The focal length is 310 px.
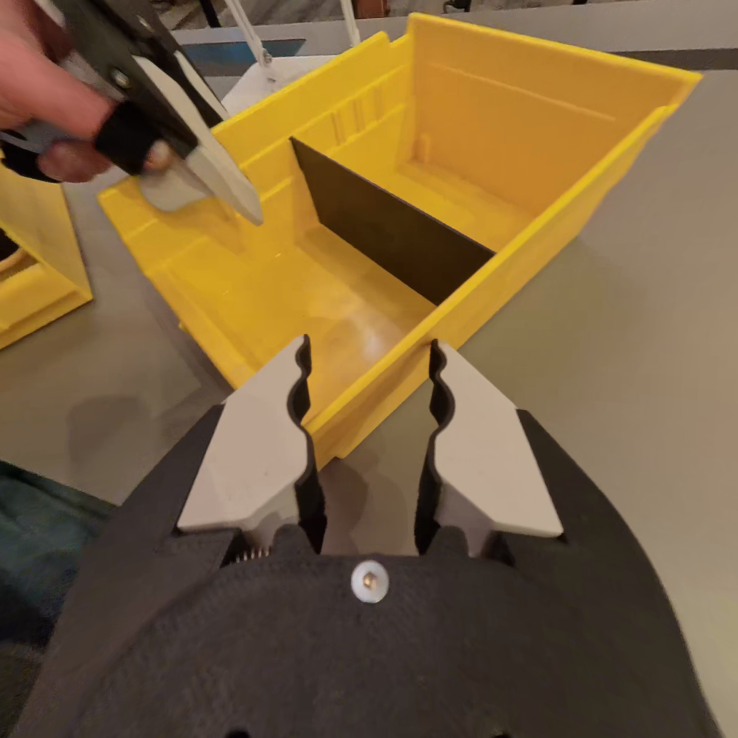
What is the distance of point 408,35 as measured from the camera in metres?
0.241

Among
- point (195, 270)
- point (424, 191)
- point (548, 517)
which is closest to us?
point (548, 517)

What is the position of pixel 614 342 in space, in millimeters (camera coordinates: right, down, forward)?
(168, -18, 212)

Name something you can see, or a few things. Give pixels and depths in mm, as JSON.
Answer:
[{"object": "empty yellow bin", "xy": [399, 311], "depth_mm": 239}, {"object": "desk", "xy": [639, 319], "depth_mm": 217}]

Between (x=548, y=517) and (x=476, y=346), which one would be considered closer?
(x=548, y=517)

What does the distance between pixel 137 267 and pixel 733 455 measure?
1.586 ft

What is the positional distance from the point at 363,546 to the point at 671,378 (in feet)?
0.718

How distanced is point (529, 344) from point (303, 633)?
0.725ft

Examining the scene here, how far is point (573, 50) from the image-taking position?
0.184m

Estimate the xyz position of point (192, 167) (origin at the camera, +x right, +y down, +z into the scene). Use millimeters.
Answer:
(-103, -118, 181)

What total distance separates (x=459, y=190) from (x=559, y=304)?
141mm

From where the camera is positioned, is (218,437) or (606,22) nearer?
(218,437)

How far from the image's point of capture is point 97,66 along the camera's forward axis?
0.142 meters

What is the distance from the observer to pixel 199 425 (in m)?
0.084

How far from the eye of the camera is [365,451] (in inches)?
7.98

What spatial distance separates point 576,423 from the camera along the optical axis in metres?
0.192

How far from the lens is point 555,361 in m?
0.211

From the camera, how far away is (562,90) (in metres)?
0.197
